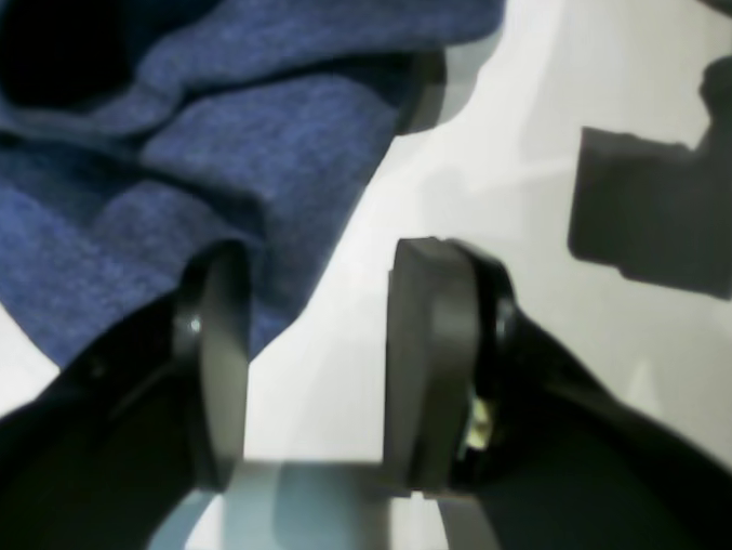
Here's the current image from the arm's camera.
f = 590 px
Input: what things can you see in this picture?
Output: there's a crumpled blue cloth, two dark gripper fingers and a pale surface with dark shadows on it.
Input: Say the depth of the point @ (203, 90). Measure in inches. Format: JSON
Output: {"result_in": 4.4}
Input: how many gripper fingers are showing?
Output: two fingers
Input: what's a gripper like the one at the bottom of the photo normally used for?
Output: it's used for grabbing and holding things so they can be picked up or moved.
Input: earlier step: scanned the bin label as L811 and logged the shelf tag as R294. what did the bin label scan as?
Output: it was L811
